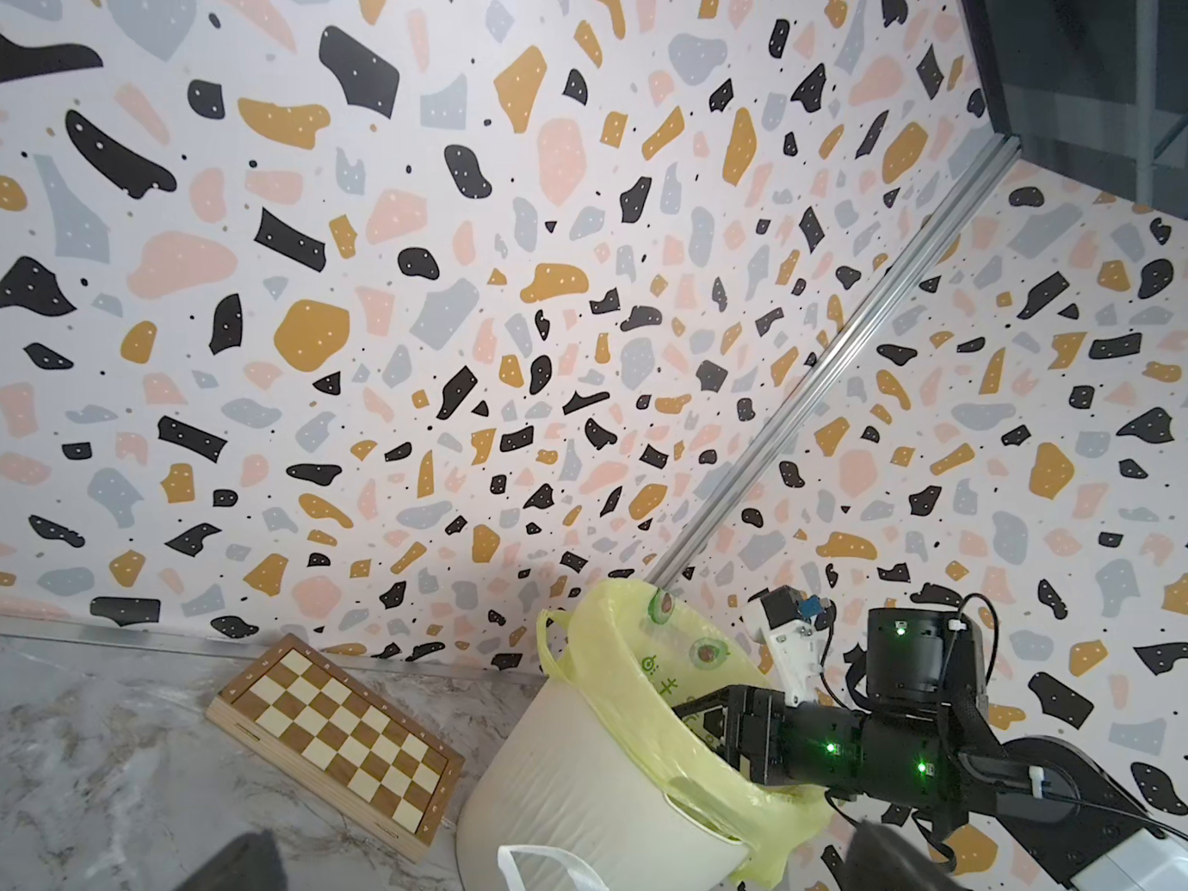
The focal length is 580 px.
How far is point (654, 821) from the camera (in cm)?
46.7
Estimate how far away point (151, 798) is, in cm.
46.3
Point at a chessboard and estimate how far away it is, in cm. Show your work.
Location: (292, 708)
Edge pixels: (244, 671), (443, 813)
Size in the image = sqrt((443 - 244)^2 + (813 - 671)^2) = 244 px
True size: about 23.4 cm
Distance = focal length * true size / size in the image = 580 * 23.4 / 244 = 55.6 cm
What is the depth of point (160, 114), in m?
0.371
